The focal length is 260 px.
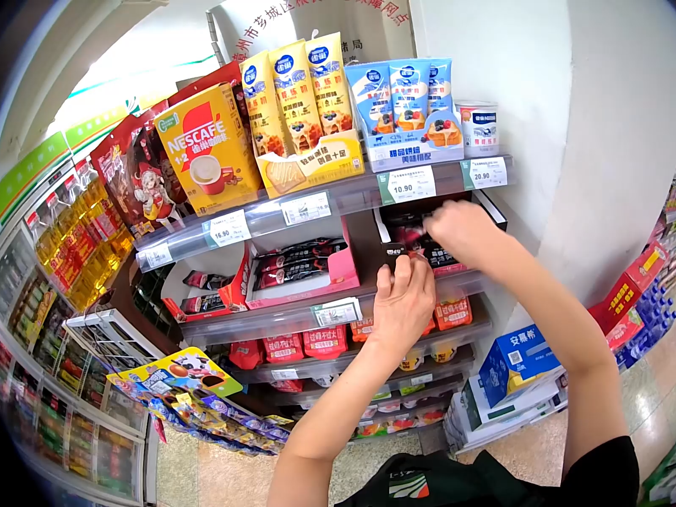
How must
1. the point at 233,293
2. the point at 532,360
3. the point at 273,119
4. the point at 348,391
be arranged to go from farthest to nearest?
the point at 532,360 → the point at 233,293 → the point at 348,391 → the point at 273,119

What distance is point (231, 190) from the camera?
1.009 feet

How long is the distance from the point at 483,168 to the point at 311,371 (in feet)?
1.843

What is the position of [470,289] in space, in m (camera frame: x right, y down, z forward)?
(0.272, 0.073, 0.484)

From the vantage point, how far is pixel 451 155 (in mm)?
293

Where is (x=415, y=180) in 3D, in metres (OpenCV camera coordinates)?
(0.093, -0.091, 0.301)

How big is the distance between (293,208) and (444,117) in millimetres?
219

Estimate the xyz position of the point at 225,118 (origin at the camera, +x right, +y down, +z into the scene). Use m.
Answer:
(-0.128, -0.149, 0.242)

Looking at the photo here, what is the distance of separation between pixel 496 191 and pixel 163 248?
0.593 m

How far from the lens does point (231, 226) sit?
12.97 inches

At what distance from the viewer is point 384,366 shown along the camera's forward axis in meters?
0.302

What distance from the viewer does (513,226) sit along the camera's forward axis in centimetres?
38.4

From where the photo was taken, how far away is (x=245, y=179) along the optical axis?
301mm

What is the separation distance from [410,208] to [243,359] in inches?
18.65

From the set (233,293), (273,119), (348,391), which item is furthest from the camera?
(233,293)

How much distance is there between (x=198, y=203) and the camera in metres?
0.315

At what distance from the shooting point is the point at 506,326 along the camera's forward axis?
47.2 centimetres

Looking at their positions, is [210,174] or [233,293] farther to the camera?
[233,293]

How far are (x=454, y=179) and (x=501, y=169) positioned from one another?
0.246 ft

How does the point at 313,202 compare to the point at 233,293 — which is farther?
the point at 233,293

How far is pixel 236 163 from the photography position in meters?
0.283

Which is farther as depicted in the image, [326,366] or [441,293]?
[326,366]

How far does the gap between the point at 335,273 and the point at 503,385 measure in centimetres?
49.9
